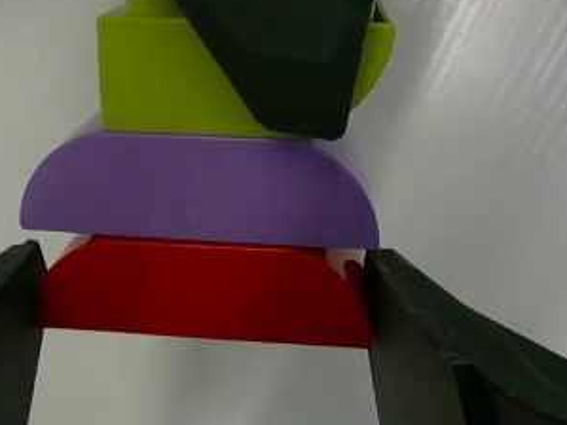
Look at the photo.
Q: Is it pixel [541, 198] or pixel [368, 221] that's closer to the camera?
A. pixel [368, 221] B. pixel [541, 198]
A: A
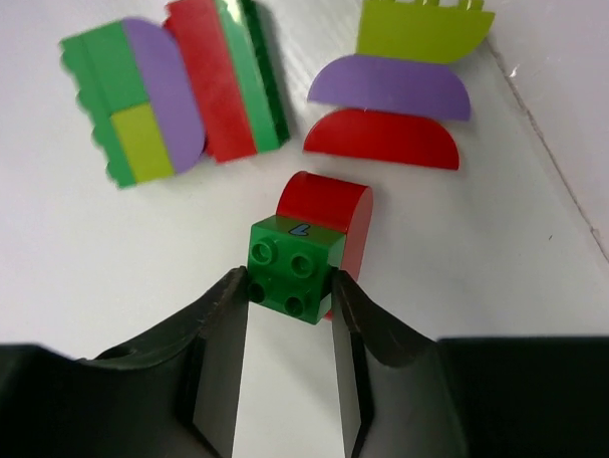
Q: Is it pixel [572, 213] or pixel [206, 275] that's closer to the camera?
A. pixel [206, 275] B. pixel [572, 213]
A: B
